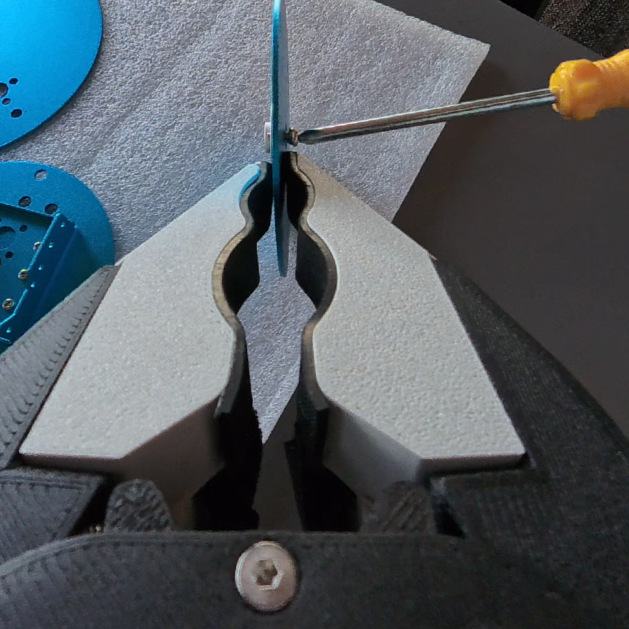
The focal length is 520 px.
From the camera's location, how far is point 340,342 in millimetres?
83

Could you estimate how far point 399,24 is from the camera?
204 millimetres

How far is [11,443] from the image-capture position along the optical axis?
0.224ft

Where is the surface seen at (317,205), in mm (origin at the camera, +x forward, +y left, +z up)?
(109, 0, 24)

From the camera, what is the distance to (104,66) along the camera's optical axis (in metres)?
0.193

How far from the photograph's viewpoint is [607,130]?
197 mm

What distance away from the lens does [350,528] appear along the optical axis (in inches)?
6.28

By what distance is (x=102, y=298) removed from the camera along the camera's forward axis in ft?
0.287

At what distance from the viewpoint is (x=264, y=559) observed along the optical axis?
58 mm

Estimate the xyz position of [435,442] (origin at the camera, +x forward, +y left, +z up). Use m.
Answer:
(0.072, -0.015, -0.015)

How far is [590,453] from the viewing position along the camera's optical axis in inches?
2.81
